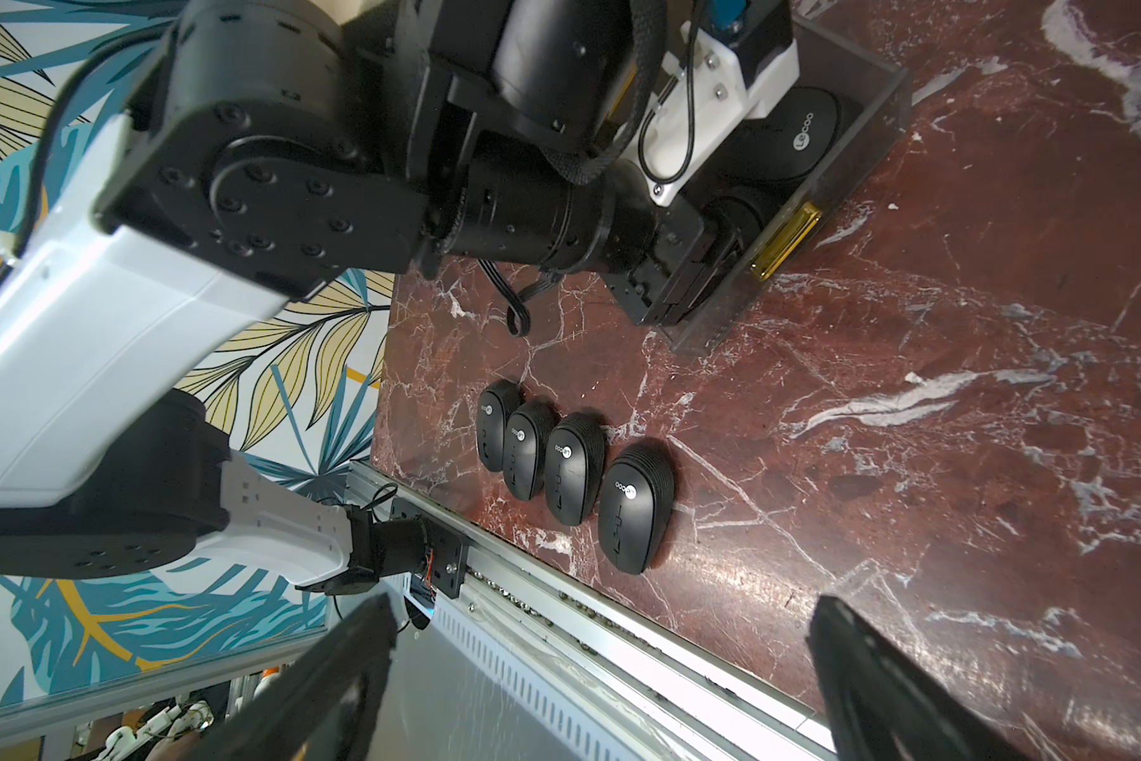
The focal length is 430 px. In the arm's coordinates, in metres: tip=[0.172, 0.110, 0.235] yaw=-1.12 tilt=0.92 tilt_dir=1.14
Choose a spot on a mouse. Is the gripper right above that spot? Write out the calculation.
Mouse: at (639, 477)
Where the gripper would land: (834, 521)
Error right in the image ~ -0.129 m
Error up in the image ~ 0.022 m
Image right, in the arm's axes = (cos(yaw), sin(yaw)) = (cos(-1.12), sin(-1.12)) = (0.436, -0.900)
Image up, in the arm's axes = (-sin(yaw), cos(yaw)) = (0.900, 0.436)
Move = error right * image right + error up * image up = -0.129 * (0.436, -0.900) + 0.022 * (0.900, 0.436) = (-0.036, 0.126) m
Goal = tip + move = (0.172, 0.110) + (-0.036, 0.126) = (0.136, 0.236) m
Length of the move = sqrt((-0.036)**2 + 0.126**2) = 0.131 m
Lined up (within 0.02 m)? 0.131 >= 0.02, so no
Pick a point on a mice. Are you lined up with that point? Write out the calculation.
Mice: at (530, 423)
Where the gripper would land: (834, 521)
Error right in the image ~ -0.262 m
Error up in the image ~ 0.068 m
Image right, in the arm's axes = (cos(yaw), sin(yaw)) = (cos(-1.12), sin(-1.12)) = (0.436, -0.900)
Image up, in the arm's axes = (-sin(yaw), cos(yaw)) = (0.900, 0.436)
Move = error right * image right + error up * image up = -0.262 * (0.436, -0.900) + 0.068 * (0.900, 0.436) = (-0.053, 0.265) m
Goal = tip + move = (0.172, 0.110) + (-0.053, 0.265) = (0.119, 0.375) m
Length of the move = sqrt((-0.053)**2 + 0.265**2) = 0.270 m
Lined up (within 0.02 m)? 0.270 >= 0.02, so no
